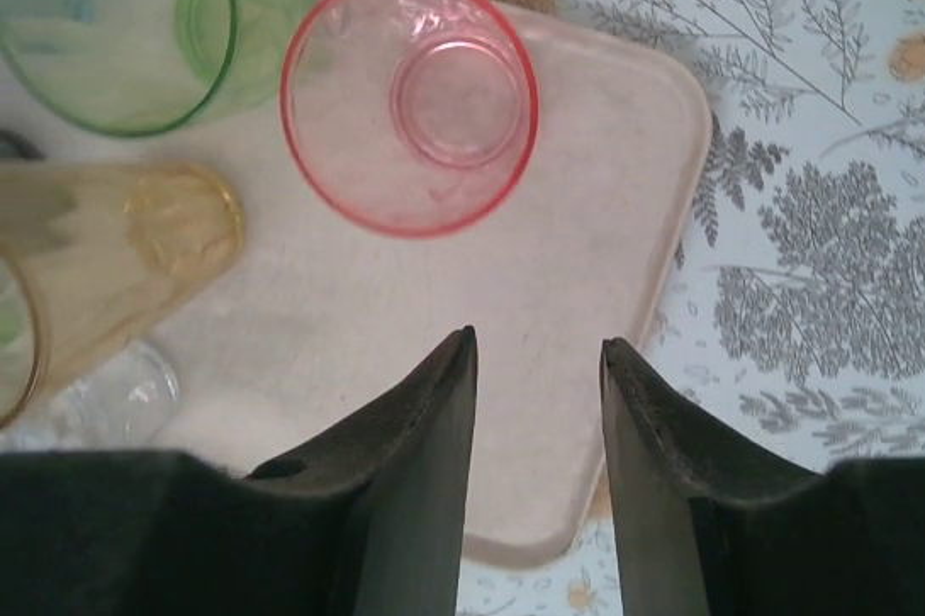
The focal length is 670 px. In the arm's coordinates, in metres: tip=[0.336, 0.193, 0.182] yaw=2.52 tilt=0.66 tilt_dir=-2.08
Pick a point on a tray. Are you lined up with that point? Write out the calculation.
Tray: pixel (330, 308)
Spot straight below the gripper: (576, 228)
Error right in the picture ≈ -0.119 m
Error up in the picture ≈ -0.041 m
Picture right, in the arm's axes = (cos(yaw), sin(yaw)) = (cos(2.52), sin(2.52)) = (-0.813, 0.582)
Picture up, in the arm's axes = (-sin(yaw), cos(yaw)) = (-0.582, -0.813)
Move = error right × picture right + error up × picture up = -0.119 × (-0.813, 0.582) + (-0.041) × (-0.582, -0.813) = (0.121, -0.036) m
Target = tip + move = (0.336, 0.193) + (0.121, -0.036) = (0.457, 0.157) m
Distance to move = √(0.121² + (-0.036)²) = 0.126 m
Lined up (within 0.02 m)? 0.126 ≥ 0.02, so no
